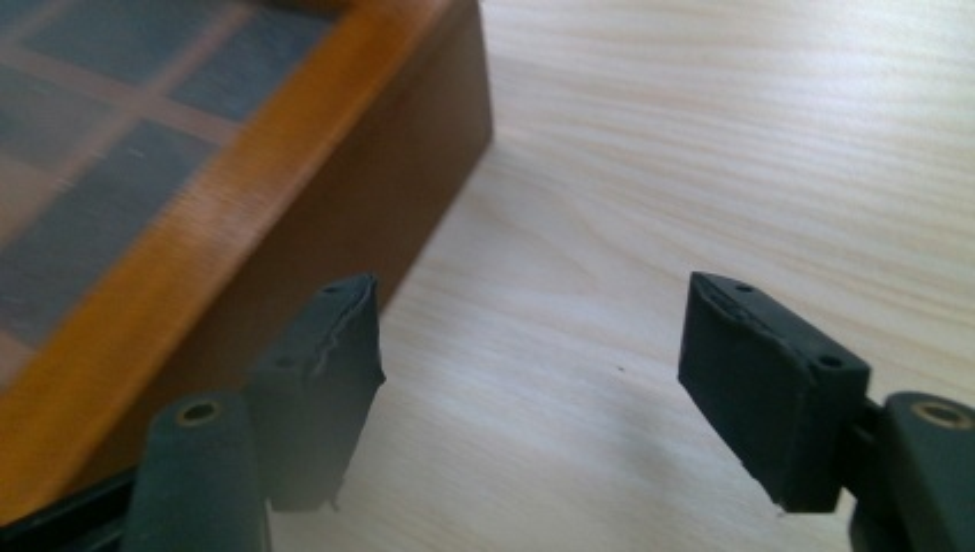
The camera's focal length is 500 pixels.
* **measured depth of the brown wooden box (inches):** 4.6
